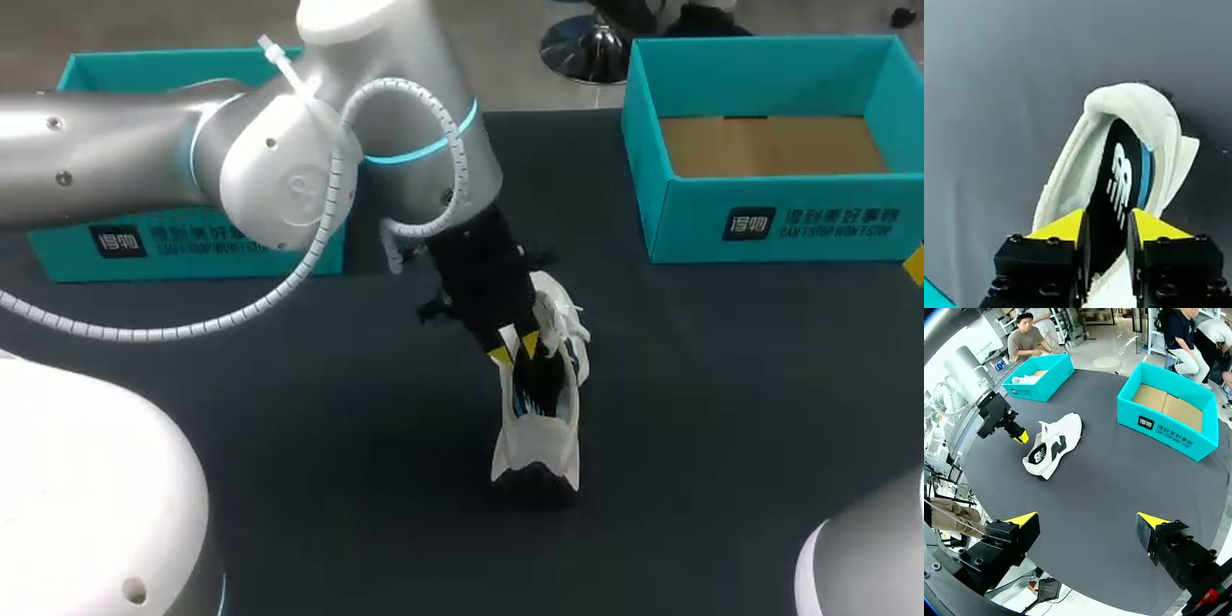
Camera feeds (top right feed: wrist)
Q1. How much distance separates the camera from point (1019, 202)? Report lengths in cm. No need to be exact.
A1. Depth: 30 centimeters.

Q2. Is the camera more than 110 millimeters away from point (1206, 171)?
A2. yes

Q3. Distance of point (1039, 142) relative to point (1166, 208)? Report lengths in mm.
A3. My estimate is 145 millimeters.

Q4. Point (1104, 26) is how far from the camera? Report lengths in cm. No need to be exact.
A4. Its depth is about 28 centimeters.

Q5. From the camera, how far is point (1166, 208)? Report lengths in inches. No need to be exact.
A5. It's roughly 10 inches from the lens.

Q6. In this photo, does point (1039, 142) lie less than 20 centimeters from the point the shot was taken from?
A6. no

